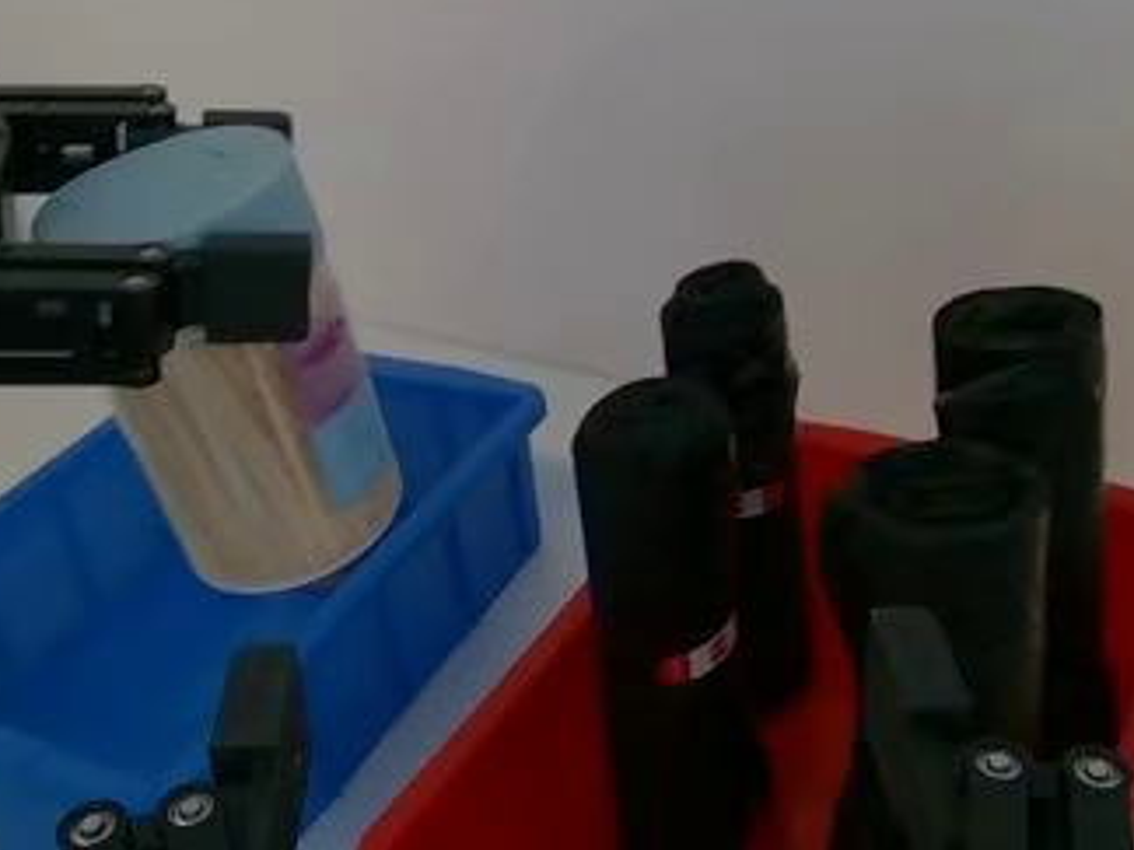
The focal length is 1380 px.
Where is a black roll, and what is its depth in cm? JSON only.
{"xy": [656, 484], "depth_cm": 34.9}
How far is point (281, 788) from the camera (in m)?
0.147
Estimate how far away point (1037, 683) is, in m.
0.331
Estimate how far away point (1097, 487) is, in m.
0.388
